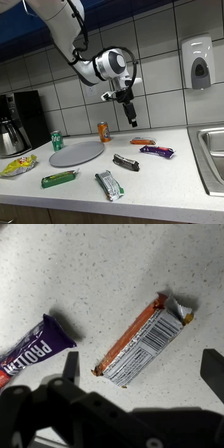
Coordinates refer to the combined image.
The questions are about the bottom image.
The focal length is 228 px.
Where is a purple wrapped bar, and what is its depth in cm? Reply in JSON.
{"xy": [21, 358], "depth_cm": 24.2}
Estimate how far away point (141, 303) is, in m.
0.24
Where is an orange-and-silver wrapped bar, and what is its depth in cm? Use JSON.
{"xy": [142, 342], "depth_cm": 23.0}
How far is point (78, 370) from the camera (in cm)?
14.5
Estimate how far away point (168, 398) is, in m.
0.29
